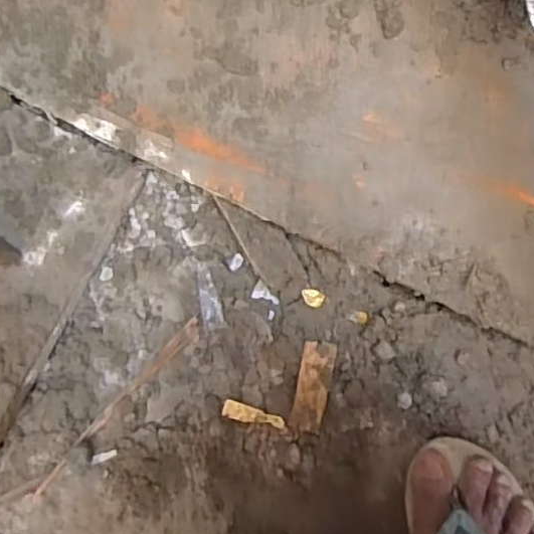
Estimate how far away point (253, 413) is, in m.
0.556
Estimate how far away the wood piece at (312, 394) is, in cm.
56.7
